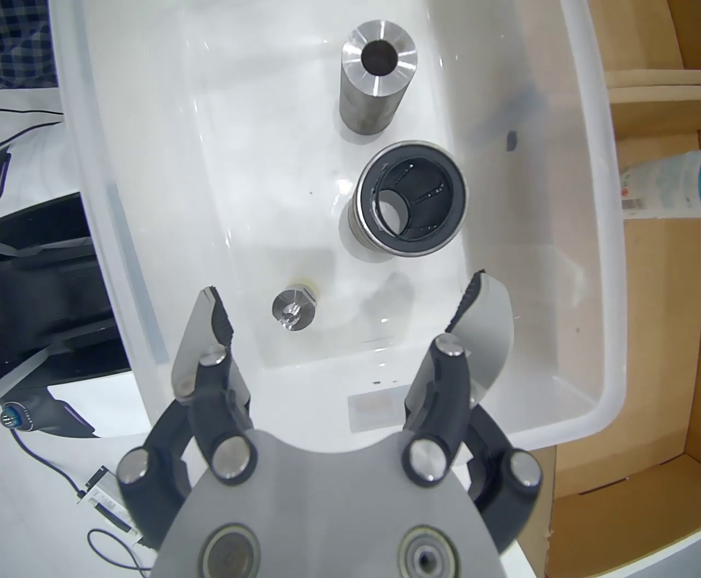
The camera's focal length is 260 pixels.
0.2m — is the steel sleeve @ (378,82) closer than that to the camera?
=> yes
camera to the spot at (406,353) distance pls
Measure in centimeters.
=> about 20.2cm
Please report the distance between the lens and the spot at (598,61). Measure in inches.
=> about 3.2in
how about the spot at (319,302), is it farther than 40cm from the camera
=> no
